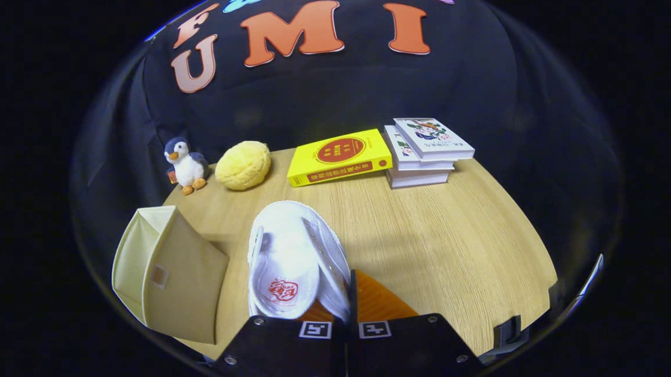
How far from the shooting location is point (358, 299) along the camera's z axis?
0.097m

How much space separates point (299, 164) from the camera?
1.531 feet

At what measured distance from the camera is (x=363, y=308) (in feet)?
0.278

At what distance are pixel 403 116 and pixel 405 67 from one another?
0.704 feet

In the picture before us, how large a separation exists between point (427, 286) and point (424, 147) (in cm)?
32.3

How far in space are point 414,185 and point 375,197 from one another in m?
0.104

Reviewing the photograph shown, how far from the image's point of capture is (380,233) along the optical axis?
328 millimetres

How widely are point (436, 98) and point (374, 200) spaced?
0.517 m

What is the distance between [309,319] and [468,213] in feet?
1.259

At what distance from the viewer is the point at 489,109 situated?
1.697 feet

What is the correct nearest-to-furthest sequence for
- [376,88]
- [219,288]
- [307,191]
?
[219,288]
[307,191]
[376,88]

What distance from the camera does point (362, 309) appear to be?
84 mm

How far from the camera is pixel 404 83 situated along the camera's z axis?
0.527 metres

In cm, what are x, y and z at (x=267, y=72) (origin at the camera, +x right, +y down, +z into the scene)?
(-23.8, -45.9, 50.9)

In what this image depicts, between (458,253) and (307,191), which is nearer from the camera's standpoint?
(458,253)

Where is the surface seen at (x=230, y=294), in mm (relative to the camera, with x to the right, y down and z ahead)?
(-195, 218, 255)

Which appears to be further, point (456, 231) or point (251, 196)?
point (251, 196)

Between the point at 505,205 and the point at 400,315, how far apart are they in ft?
1.450

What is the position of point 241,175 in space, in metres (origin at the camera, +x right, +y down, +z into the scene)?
(-0.239, -0.038, 0.440)

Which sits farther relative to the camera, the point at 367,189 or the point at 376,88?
the point at 376,88

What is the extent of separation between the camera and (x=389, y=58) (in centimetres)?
46.4

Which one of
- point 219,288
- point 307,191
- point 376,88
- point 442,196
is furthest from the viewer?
point 376,88

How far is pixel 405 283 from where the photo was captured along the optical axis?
246mm
